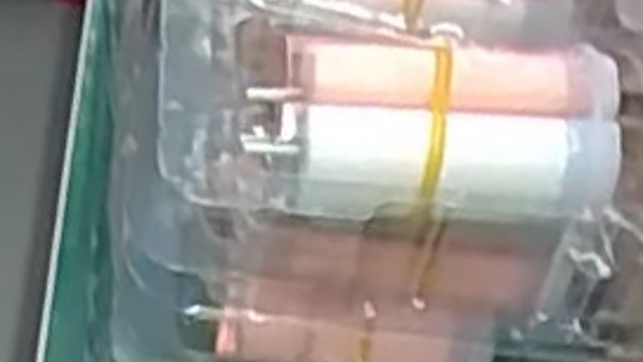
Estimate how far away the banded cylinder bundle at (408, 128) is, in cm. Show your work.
Edge pixels: (240, 136), (621, 148)
Real span ≈ 7.3 cm
Span in pixels = √((621 − 240)² + (148 − 136)²) = 381 px
Focal length ≈ 1390 px
Depth = focal length × real span / span in pixels = 1390 × 7.3 / 381 = 26.6 cm
